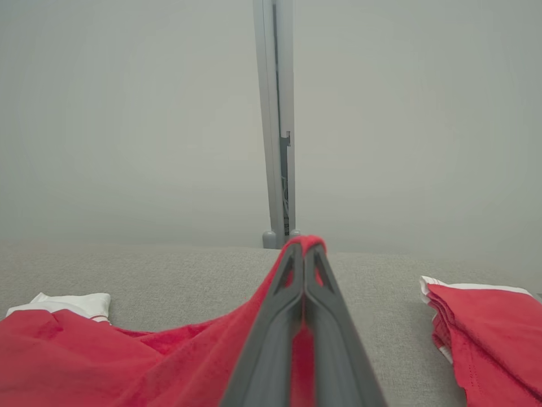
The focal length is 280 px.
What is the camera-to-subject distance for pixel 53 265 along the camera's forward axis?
0.46 m

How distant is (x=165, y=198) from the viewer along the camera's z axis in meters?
0.79

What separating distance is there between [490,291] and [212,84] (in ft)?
2.06

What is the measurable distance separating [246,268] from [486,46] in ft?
2.01

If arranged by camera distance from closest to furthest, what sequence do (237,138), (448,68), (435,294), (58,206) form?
(435,294), (448,68), (237,138), (58,206)

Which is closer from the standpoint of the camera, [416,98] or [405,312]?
[405,312]

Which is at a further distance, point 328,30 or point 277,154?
point 277,154

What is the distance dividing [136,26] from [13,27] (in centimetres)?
29.6

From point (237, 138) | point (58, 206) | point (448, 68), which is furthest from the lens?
point (58, 206)

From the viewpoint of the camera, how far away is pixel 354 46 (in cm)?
56.2

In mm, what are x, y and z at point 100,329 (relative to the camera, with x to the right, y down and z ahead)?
(-161, 120, 269)

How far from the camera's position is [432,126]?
58.6 centimetres

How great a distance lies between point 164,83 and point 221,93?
13.1 cm

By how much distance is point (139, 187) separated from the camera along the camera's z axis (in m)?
0.79

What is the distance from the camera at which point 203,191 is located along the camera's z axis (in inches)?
29.72

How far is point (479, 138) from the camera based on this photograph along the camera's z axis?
57.5 centimetres

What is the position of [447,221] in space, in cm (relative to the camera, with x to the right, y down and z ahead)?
(44.5, 4.5, 66.3)

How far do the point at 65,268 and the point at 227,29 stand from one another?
525mm

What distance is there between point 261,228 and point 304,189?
0.535ft

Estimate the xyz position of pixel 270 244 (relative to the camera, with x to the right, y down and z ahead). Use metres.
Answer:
(-0.003, 0.115, 0.779)

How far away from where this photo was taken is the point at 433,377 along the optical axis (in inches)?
9.45

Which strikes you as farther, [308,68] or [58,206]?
[58,206]

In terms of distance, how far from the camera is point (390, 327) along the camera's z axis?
297 mm
